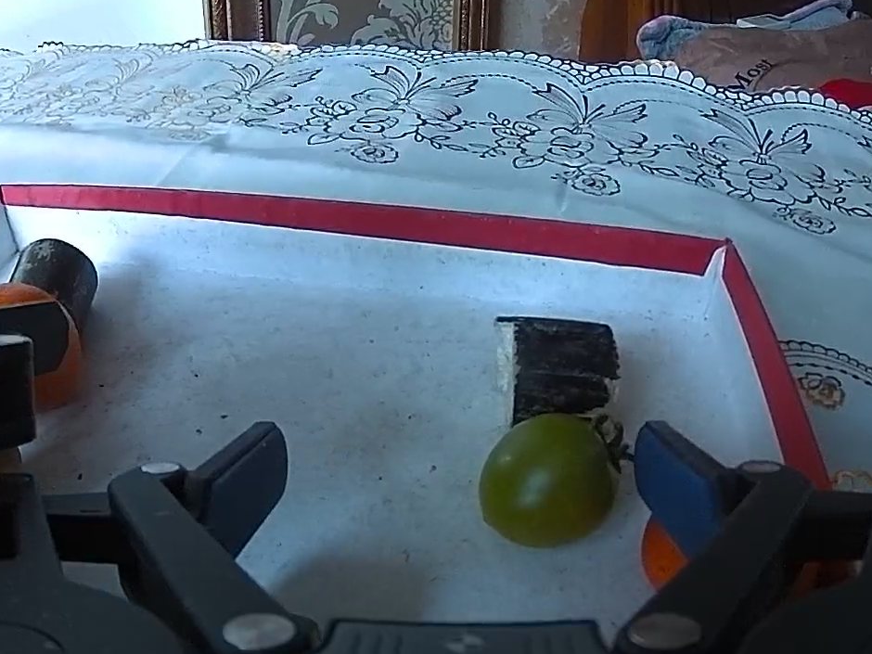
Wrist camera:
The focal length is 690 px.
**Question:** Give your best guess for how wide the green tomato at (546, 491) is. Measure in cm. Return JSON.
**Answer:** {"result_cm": 3.3}

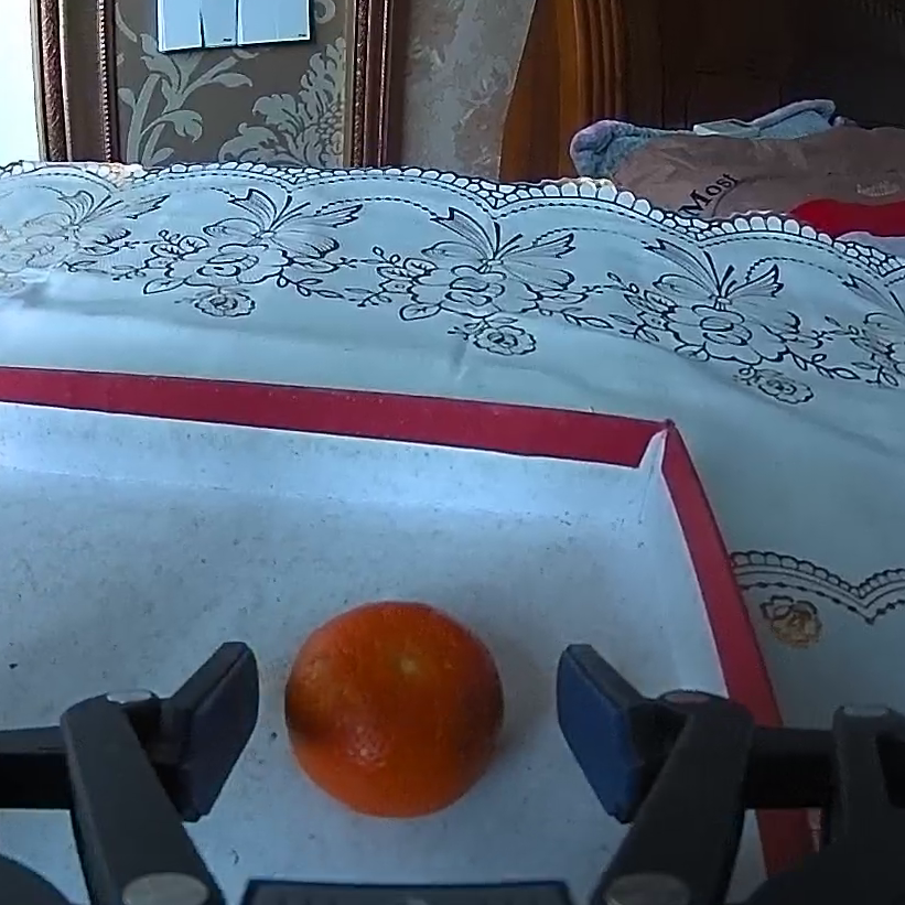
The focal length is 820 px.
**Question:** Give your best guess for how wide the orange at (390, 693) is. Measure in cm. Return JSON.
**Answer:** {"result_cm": 4.1}

